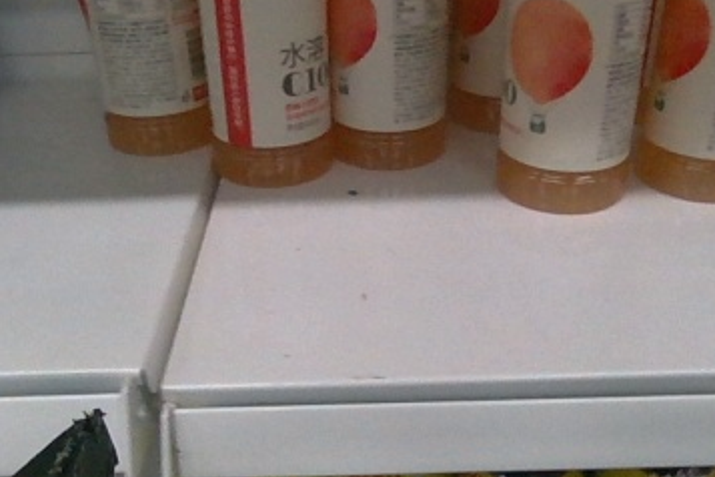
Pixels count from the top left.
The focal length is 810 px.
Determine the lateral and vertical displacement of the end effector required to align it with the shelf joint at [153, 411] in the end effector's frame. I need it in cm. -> 8.2 cm to the left, 11.5 cm down.
